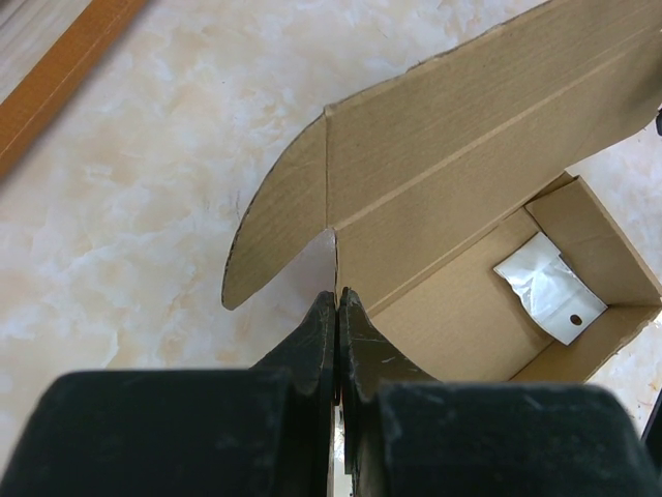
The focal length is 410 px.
Q1. need distance the box wall located at (455, 311) to the spot at pixel (100, 53)
(A) 126 millimetres
(B) 270 millimetres
(C) 577 millimetres
(D) 1233 millimetres
A1. (B) 270 millimetres

Q2. What's the length of the vector from the spot at pixel (117, 152) to the spot at pixel (388, 318)?
(A) 196 millimetres
(B) 89 millimetres
(C) 429 millimetres
A2. (A) 196 millimetres

Q3. 100 millimetres — is the box wall located at (455, 311) closer than that to the camera?
(A) No
(B) Yes
A3. (A) No

Q4. In this picture, how far from the camera is the spot at pixel (117, 152)?
(A) 112 millimetres
(B) 51 millimetres
(C) 245 millimetres
A4. (C) 245 millimetres

Q5. Distance of the spot at pixel (36, 349) from the lens?
(A) 100 millimetres
(B) 215 millimetres
A5. (B) 215 millimetres

